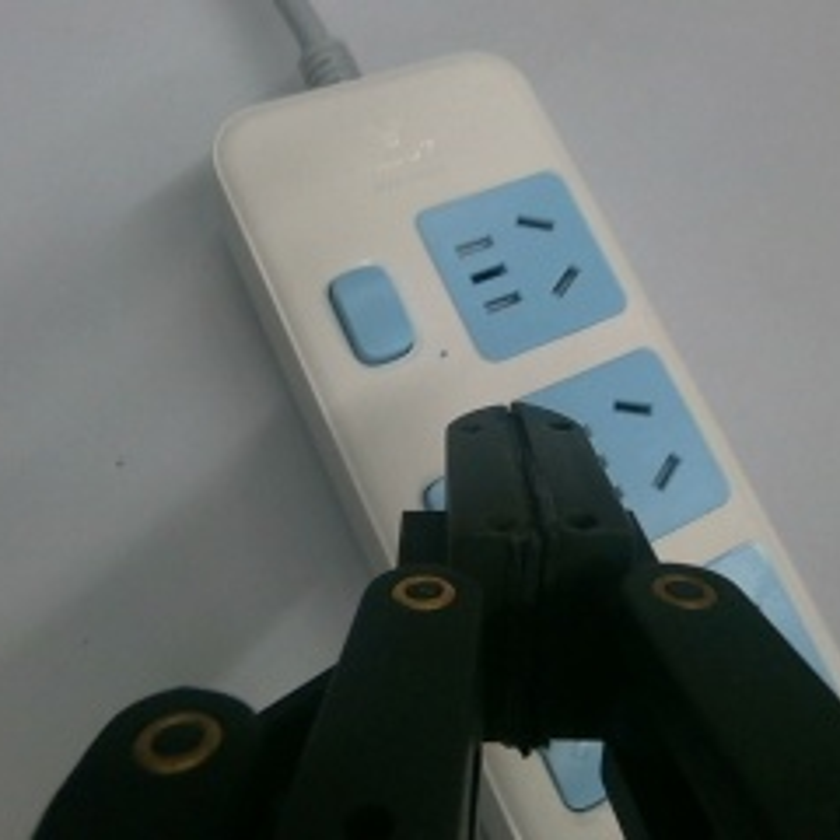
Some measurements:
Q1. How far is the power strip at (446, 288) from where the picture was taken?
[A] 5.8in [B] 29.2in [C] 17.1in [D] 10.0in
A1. A

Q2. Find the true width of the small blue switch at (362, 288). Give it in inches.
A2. 0.4in.

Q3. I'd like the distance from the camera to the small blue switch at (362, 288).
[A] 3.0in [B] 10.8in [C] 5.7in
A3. C

